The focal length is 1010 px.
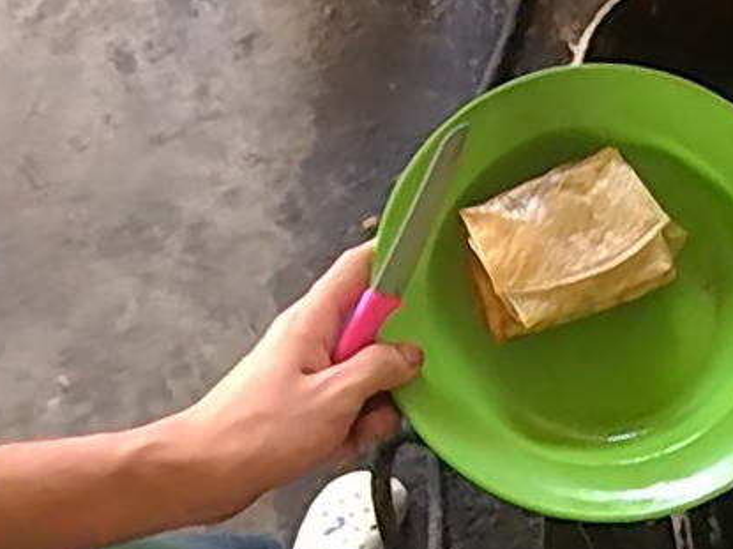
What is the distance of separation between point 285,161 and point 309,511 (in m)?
0.525

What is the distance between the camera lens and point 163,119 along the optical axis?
64.34 inches

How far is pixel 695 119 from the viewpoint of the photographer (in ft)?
1.599

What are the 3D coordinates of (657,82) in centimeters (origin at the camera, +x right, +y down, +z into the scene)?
(14.3, -9.4, 48.4)

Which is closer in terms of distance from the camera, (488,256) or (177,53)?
(488,256)

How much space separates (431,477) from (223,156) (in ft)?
1.943

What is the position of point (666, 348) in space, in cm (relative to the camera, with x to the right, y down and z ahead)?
(15.2, 3.8, 50.0)

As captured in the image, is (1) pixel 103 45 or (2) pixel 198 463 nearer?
(2) pixel 198 463

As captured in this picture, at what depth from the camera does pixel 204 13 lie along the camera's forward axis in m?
1.647

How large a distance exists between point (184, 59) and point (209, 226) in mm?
283

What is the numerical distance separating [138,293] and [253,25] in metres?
0.464

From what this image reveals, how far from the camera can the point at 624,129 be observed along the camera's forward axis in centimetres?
49.3

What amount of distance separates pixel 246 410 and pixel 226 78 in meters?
1.256

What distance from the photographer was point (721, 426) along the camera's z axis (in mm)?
464

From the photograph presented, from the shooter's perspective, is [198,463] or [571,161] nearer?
[198,463]

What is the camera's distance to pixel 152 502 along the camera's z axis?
1.364 feet

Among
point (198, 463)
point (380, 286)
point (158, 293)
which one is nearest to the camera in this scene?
point (198, 463)

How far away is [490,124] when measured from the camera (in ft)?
1.590

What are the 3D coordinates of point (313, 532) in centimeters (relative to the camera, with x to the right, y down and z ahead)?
(-7.2, 35.5, 140.7)

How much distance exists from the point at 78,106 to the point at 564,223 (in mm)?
1337

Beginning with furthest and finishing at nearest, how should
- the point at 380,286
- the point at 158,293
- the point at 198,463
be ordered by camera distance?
the point at 158,293 > the point at 380,286 > the point at 198,463

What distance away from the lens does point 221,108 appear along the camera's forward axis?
1.610m

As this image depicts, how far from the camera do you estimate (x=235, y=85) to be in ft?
5.308
